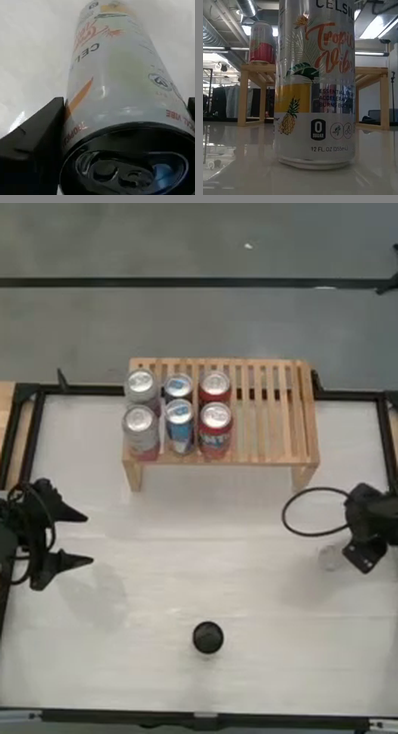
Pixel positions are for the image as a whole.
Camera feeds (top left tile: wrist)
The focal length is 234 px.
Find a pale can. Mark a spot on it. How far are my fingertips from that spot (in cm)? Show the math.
Where the fingertips would meet: pixel (130, 110), depth ≈ 10.9 cm
Pale can: pixel (115, 65), depth ≈ 9.5 cm
Forward = object depth - fingertip depth = 9.5 - 10.9 = -1.4 cm
Right of the fingertips ≈ -0.7 cm
Down from the fingertips ≈ -2.1 cm
Distance = sqrt(forward^2 + right^2 + down^2) = sqrt((-1.4)^2 + (-0.7)^2 + (-2.1)^2) = 2.6 cm
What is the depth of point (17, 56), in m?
0.27
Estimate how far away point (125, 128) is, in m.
0.07
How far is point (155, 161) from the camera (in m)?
0.08
